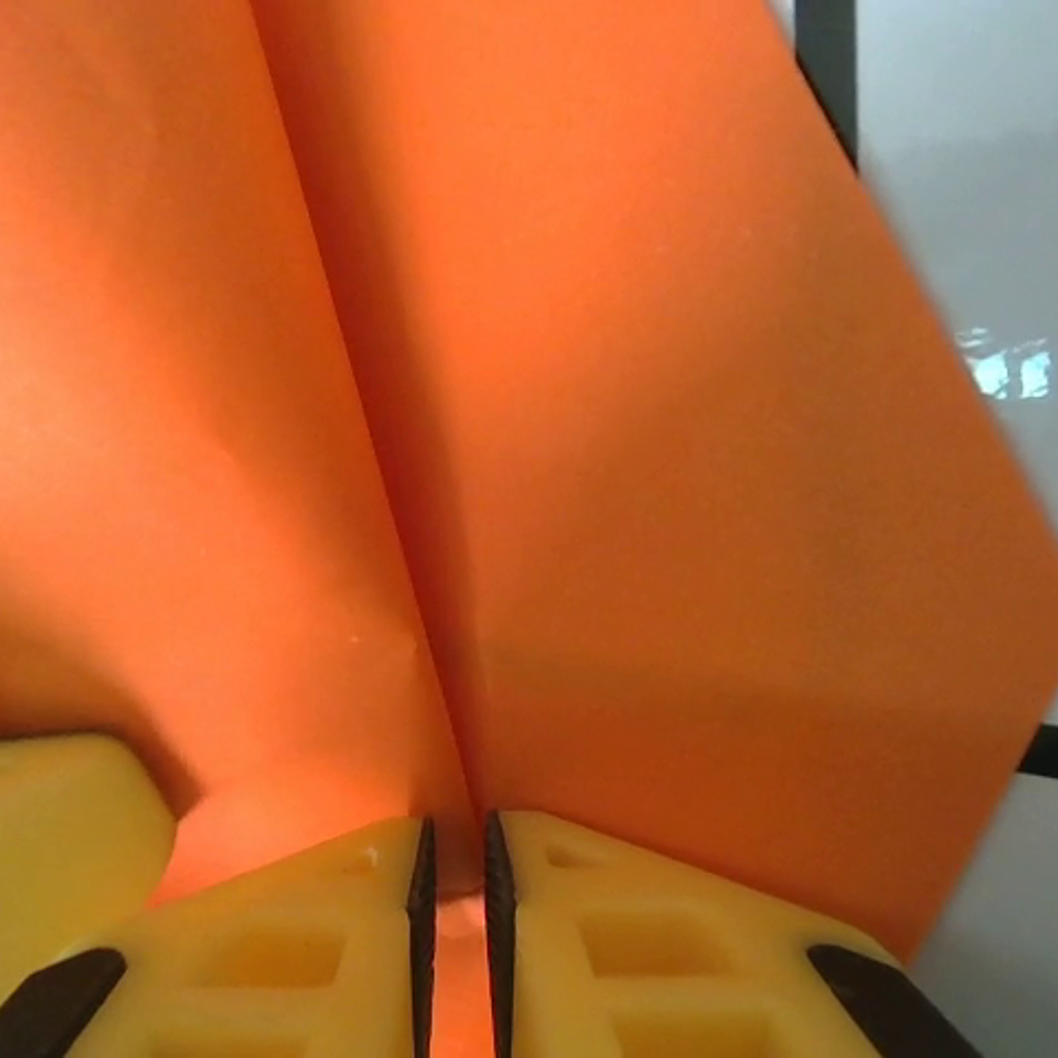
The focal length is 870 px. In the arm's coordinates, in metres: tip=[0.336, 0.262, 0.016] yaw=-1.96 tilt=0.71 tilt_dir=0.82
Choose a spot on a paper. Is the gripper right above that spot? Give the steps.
Paper: pixel (664, 441)
Where the gripper would land: (463, 858)
Gap right in the image ≈ 0.020 m
Gap up in the image ≈ 0.046 m
Image right, in the arm's axes = (cos(yaw), sin(yaw)) = (cos(-1.96), sin(-1.96)) = (-0.379, -0.925)
Image up, in the arm's axes = (-sin(yaw), cos(yaw)) = (0.925, -0.379)
Move = gap right * image right + gap up * image up = 0.020 * (-0.379, -0.925) + 0.046 * (0.925, -0.379) = (0.035, -0.036) m
Target = tip + move = (0.336, 0.262) + (0.035, -0.036) = (0.371, 0.226) m
Distance to move = sqrt(0.035^2 + (-0.036)^2) = 0.050 m
Lined up (within 0.02 m)? 0.050 >= 0.02, so no
